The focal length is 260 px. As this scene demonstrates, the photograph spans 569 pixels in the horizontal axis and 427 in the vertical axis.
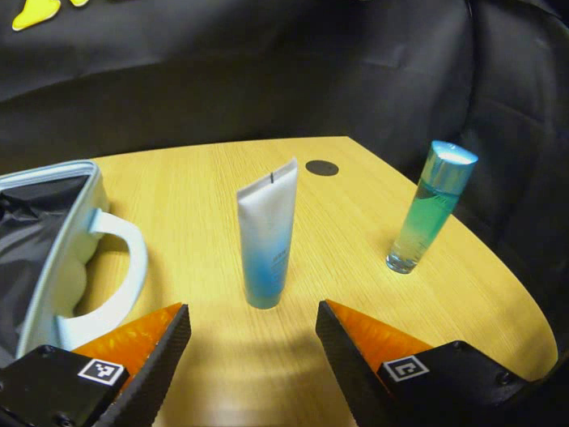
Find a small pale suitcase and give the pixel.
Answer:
(7, 262)

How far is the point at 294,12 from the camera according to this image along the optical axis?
31.4 cm

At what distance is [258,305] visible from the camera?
0.631ft

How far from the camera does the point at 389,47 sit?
1.299ft

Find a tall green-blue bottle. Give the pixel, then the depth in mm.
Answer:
[430,207], 183 mm

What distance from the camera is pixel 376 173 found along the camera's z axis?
15.68 inches

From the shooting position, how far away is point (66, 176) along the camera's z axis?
0.220 metres

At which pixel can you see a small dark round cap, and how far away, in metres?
(321,168), 0.391 metres

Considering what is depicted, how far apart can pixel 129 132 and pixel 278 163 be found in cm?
26.8

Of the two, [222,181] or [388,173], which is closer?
[222,181]

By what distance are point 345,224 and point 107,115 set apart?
1.378ft

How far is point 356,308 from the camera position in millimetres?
205

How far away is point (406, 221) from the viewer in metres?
0.215

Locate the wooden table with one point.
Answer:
(242, 399)

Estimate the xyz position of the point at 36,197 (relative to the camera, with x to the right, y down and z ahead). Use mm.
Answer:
(-308, -17, 208)

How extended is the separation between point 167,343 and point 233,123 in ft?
1.385

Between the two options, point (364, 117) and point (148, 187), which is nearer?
point (148, 187)

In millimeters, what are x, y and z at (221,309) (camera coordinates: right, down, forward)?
(-49, 90, 190)

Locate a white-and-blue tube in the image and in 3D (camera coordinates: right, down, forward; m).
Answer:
(268, 237), at (-0.009, 0.016, 0.143)

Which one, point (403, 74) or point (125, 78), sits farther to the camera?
point (403, 74)

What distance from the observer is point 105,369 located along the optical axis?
0.056 metres

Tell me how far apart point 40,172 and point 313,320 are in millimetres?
357
